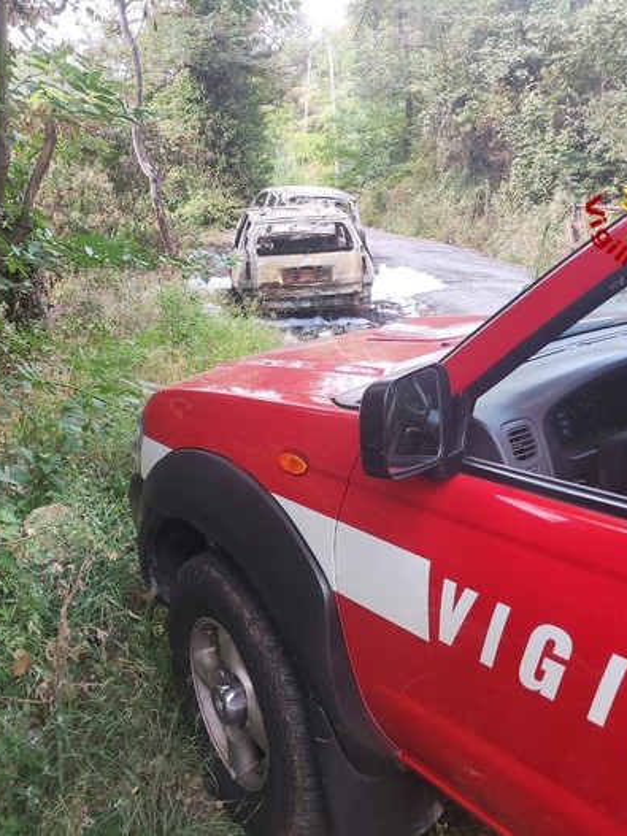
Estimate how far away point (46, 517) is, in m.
3.54
